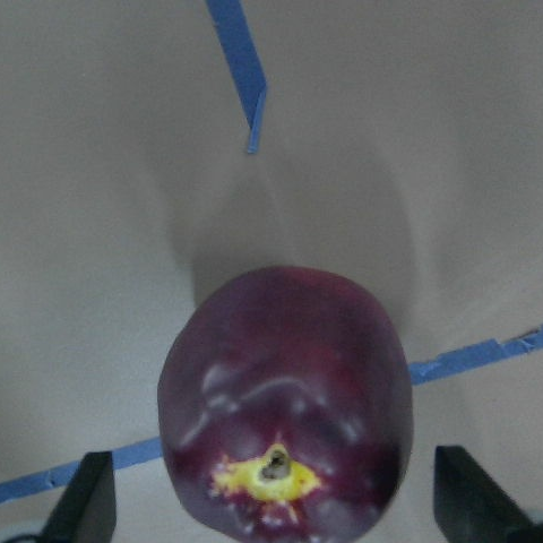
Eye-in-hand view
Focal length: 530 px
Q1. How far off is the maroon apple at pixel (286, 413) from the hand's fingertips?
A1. 4.4 cm

